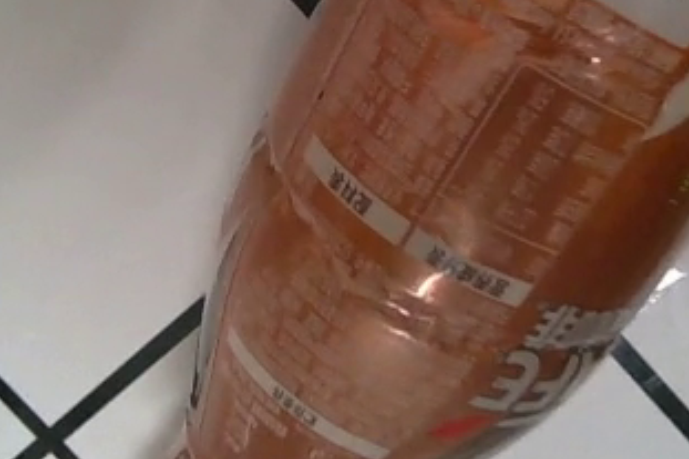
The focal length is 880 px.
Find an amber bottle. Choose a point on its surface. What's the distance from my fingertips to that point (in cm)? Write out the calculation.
Where the fingertips would meet: at (393, 432), depth ≈ 9.3 cm
Amber bottle: at (552, 169), depth ≈ 8.9 cm
Ahead = object depth - fingertip depth = 8.9 - 9.3 = -0.4 cm
Right of the fingertips ≈ 1.6 cm
Down from the fingertips ≈ -2.8 cm
Total distance = √(ahead² + right² + down²) = √((-0.4)² + 1.6² + (-2.8)²) = 3.2 cm
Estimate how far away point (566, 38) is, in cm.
8.4
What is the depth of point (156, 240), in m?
0.16
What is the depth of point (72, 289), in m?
0.17
